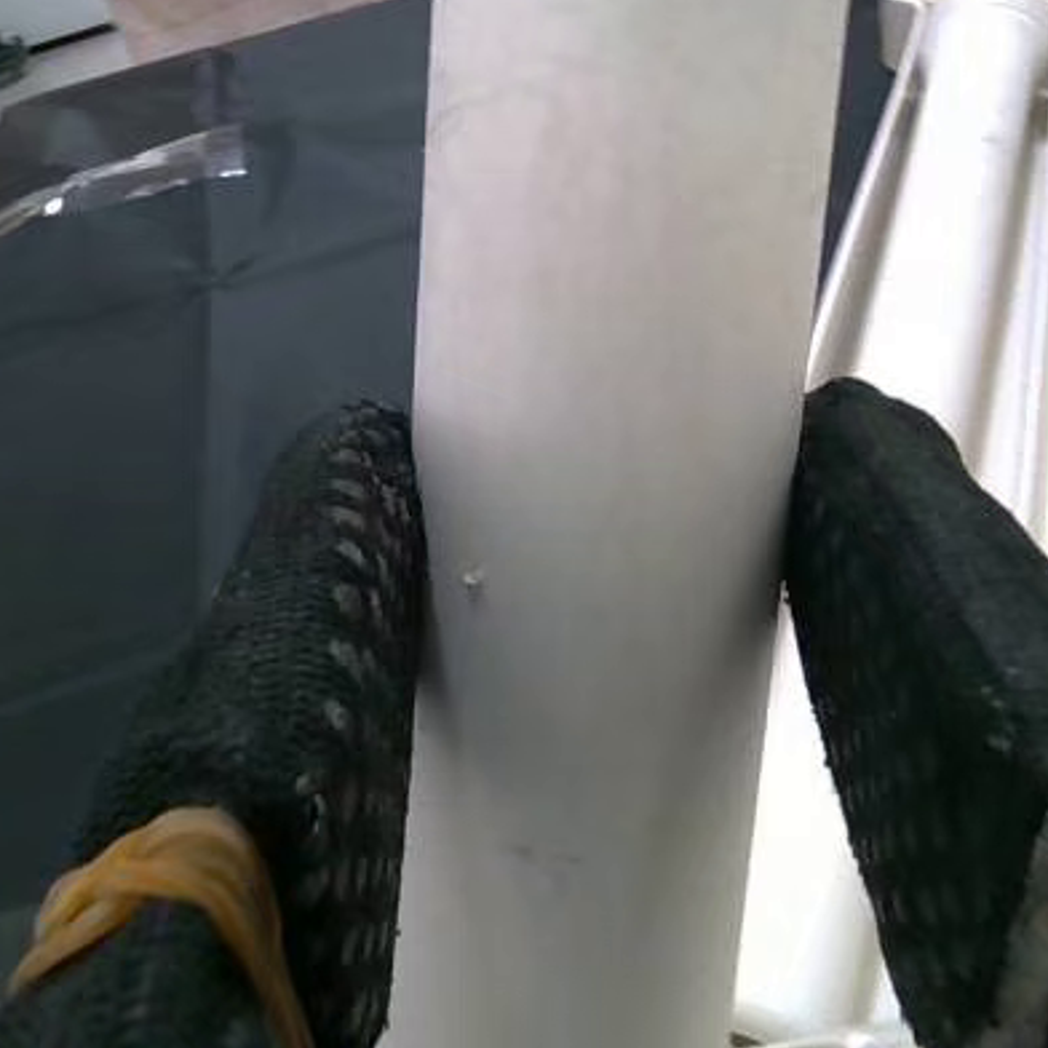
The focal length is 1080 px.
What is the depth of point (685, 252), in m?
0.077
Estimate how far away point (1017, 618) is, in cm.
6.2
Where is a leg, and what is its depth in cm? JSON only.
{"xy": [632, 169], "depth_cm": 7.5}
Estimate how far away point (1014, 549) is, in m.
0.068
